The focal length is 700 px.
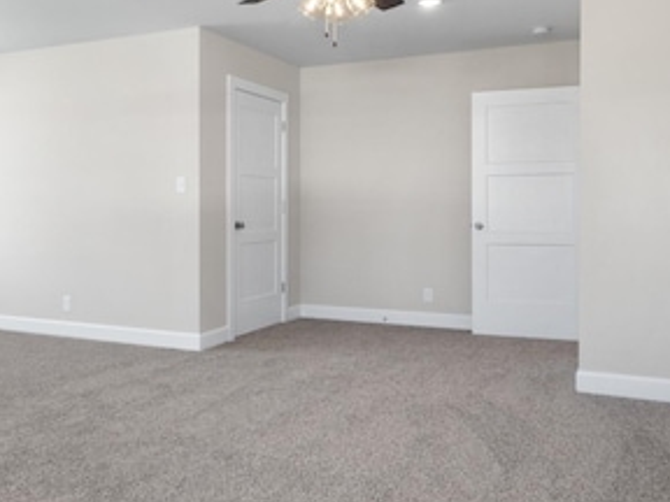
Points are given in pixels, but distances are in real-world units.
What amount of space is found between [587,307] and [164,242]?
9.68ft

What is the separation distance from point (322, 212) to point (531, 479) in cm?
410

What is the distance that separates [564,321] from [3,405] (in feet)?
13.8

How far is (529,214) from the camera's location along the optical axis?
590cm

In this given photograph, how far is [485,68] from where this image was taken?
608cm

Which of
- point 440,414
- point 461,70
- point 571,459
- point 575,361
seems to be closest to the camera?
point 571,459

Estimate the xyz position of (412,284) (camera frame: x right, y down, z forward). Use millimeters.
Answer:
(668, 289, 6436)

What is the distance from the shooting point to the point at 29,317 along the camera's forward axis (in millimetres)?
5807

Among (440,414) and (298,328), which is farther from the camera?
(298,328)

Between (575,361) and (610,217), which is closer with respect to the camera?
(610,217)

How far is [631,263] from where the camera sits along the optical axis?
4061 millimetres

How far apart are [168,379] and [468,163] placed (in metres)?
3.26

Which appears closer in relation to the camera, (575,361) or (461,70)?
(575,361)

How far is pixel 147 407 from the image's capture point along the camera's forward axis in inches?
147

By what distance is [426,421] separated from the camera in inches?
142

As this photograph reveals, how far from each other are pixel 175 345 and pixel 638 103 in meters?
3.45

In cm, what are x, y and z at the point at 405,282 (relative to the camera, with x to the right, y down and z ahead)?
(61, 27, 646)

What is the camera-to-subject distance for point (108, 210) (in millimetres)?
5459

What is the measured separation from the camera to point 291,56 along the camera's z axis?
6.12m

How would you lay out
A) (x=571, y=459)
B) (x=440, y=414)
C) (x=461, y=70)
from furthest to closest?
(x=461, y=70), (x=440, y=414), (x=571, y=459)

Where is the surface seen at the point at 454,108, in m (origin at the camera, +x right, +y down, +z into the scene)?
(1.02, -1.26, 6.19)

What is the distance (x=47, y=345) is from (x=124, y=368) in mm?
1075

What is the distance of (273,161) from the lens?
20.5 feet
